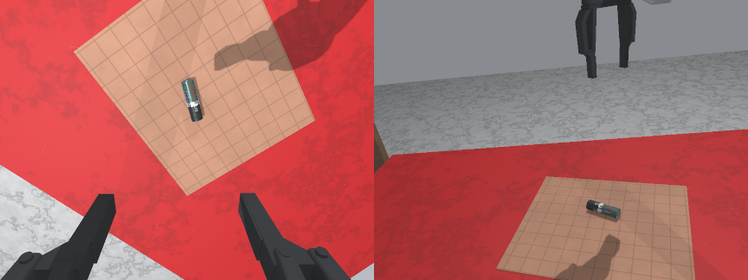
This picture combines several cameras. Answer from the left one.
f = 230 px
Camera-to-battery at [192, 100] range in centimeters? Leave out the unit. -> 38.7
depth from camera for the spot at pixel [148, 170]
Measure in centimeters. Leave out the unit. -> 45.3
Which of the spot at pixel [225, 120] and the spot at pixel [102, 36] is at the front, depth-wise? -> spot at pixel [102, 36]
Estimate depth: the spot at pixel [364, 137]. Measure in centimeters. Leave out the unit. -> 46.5
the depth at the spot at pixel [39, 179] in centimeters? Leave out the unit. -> 44.2
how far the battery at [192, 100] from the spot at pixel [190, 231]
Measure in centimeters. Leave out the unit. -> 30.1
